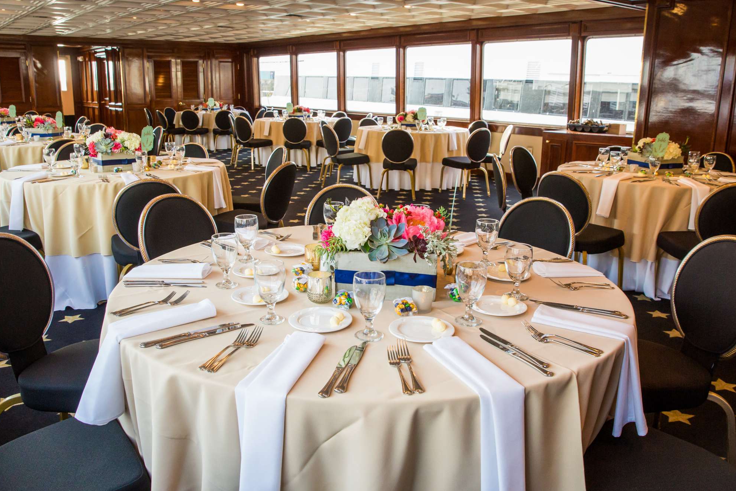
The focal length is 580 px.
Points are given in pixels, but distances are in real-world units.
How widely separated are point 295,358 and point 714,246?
171 cm

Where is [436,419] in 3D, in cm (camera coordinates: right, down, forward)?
(17, 42, 142)

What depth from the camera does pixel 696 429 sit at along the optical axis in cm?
283

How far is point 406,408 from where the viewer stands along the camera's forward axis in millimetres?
1382

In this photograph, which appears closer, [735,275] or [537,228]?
[735,275]

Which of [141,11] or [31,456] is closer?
[31,456]

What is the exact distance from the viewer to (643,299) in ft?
15.0

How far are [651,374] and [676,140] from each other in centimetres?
520

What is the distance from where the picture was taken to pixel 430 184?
9261mm

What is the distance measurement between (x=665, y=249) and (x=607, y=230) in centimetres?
41

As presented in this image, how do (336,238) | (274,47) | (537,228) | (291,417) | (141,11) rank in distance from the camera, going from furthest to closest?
(274,47) → (141,11) → (537,228) → (336,238) → (291,417)

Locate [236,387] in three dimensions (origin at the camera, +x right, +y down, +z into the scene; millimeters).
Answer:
(-328, 353, 1442)

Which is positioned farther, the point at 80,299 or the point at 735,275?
the point at 80,299

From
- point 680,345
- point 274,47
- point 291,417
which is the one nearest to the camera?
point 291,417

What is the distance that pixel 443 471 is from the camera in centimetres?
145

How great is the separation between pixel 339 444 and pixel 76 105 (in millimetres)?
20683

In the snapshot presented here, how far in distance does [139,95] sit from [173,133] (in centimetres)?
323

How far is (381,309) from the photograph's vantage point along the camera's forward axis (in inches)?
73.9

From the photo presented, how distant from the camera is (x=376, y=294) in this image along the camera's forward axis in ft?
5.28

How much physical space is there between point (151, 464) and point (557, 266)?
1.69 metres

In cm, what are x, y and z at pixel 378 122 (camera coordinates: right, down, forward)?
(23, -265, 1243)

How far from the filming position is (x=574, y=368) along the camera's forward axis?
156cm

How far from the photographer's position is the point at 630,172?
4.94m
